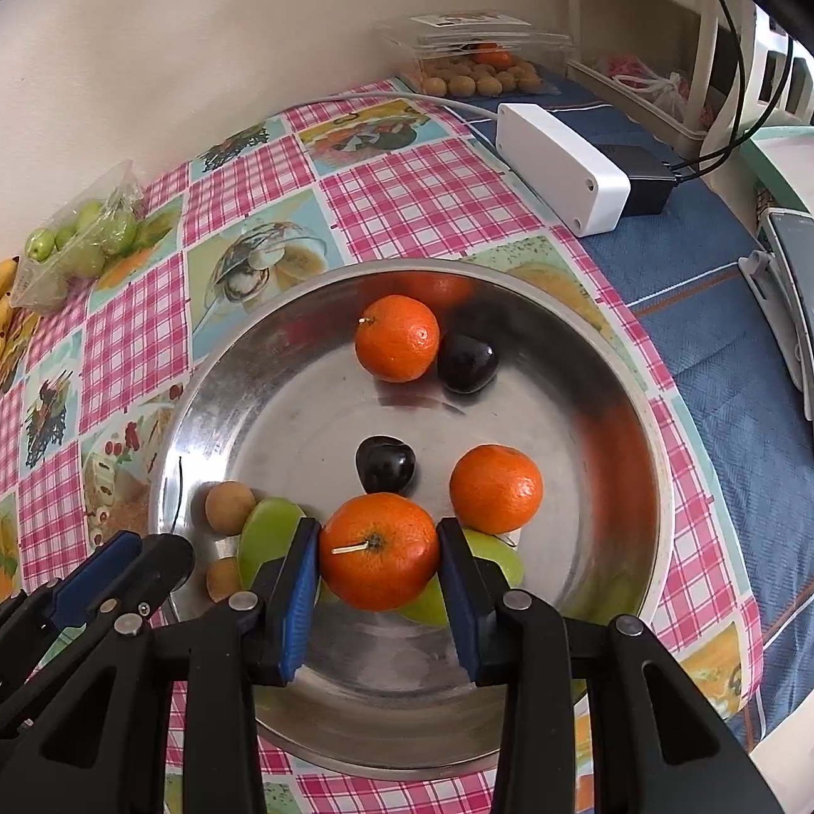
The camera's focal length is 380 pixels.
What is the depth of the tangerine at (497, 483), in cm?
14.7
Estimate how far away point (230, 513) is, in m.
0.170
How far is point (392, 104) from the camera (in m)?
0.282
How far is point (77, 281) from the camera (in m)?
0.291
